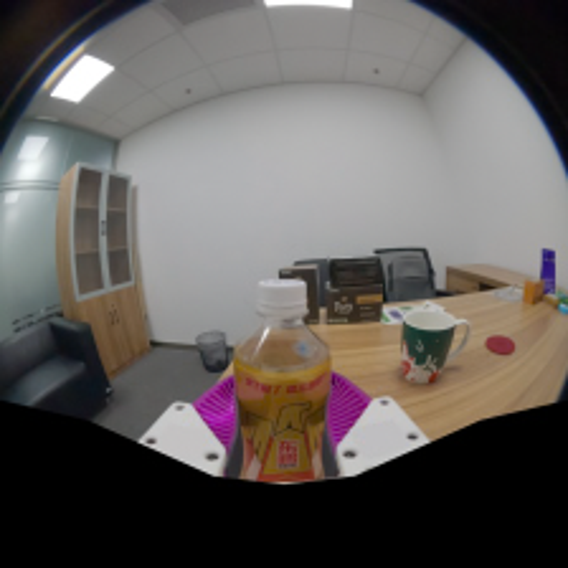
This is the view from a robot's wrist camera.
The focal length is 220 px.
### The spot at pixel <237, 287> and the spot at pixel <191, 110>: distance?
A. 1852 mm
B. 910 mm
A

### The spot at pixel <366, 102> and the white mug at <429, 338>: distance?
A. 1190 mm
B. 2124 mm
B

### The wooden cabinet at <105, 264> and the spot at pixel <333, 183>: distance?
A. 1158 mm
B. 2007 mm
B

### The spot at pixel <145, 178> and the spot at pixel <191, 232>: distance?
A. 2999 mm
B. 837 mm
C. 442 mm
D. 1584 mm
B

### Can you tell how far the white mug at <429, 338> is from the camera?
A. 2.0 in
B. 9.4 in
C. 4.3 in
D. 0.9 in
B

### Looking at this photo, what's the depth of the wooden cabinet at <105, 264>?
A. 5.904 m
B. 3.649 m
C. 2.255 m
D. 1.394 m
D

